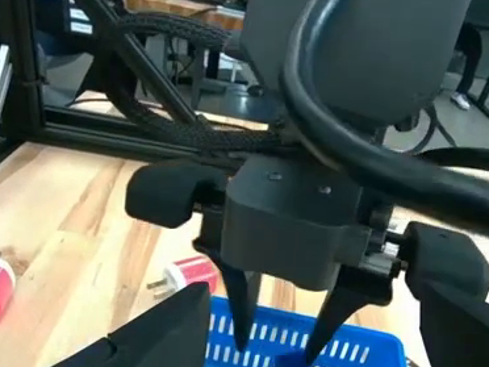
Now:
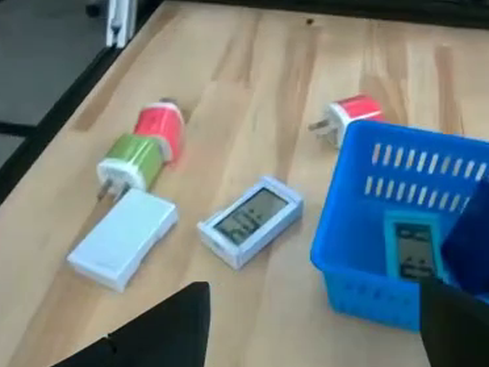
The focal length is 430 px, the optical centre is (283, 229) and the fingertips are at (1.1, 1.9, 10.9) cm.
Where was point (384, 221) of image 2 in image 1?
out of view
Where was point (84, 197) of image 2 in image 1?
out of view
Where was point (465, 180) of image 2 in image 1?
[283, 346]
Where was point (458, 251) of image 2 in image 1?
out of view
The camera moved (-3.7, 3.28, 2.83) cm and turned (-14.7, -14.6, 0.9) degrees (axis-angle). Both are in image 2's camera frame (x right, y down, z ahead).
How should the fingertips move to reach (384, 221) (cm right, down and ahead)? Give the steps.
Same point in image 1: out of view, so can't triangulate
Depth ~ 26.4 cm
Right of the camera = (x - centre x) * depth / focal length = (384 - 283) * 26.4 / 430 = 6.2 cm
Down from the camera = (y - centre y) * depth / focal length = (221 - 229) * 26.4 / 430 = -0.5 cm
Offset = (right, down, depth) - fingertips = (6.2, -0.5, 26.4) - (1.1, 1.9, 10.9) = (5.1, -2.4, 15.5) cm
If I closed now, would that point be between the fingertips? no
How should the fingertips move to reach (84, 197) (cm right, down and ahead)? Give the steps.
Same point in image 1: out of view, so can't triangulate
Depth ~ 29.1 cm
Right of the camera = (x - centre x) * depth / focal length = (84 - 283) * 29.1 / 430 = -13.5 cm
Down from the camera = (y - centre y) * depth / focal length = (197 - 229) * 29.1 / 430 = -2.2 cm
Offset = (right, down, depth) - fingertips = (-13.5, -2.2, 29.1) - (1.1, 1.9, 10.9) = (-14.6, -4.1, 18.2) cm
If I closed now, would that point be between the fingertips? no
